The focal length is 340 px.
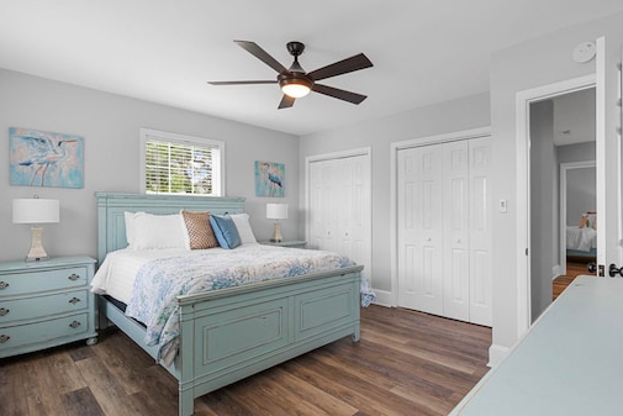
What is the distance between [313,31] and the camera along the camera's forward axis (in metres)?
2.46

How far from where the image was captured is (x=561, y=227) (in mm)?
6448

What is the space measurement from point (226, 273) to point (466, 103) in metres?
3.08

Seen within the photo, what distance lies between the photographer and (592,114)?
14.6ft

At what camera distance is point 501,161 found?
2.56m

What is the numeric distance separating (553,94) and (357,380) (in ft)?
8.13

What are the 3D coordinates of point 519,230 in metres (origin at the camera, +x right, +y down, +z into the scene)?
(1.58, 0.17, 2.44)

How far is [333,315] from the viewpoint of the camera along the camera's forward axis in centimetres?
295

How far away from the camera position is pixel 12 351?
2.90 m

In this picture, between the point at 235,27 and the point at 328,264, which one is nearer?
the point at 235,27

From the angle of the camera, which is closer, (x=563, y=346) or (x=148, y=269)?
(x=563, y=346)

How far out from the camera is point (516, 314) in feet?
8.07

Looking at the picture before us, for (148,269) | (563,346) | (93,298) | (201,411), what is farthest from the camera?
(93,298)

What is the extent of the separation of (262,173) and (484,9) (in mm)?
3588

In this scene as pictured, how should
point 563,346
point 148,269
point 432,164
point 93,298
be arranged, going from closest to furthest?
point 563,346 < point 148,269 < point 93,298 < point 432,164

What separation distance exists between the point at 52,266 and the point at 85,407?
1379 mm

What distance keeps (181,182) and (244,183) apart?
0.85 metres

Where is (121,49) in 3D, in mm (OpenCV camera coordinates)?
(-1482, -1243, 2872)

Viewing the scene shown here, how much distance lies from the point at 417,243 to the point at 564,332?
3394 millimetres

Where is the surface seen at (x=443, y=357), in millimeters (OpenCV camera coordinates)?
(1110, 1249, 2738)

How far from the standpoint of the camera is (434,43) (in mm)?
2565

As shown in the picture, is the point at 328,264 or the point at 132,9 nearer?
the point at 132,9

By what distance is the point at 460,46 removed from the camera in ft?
8.49
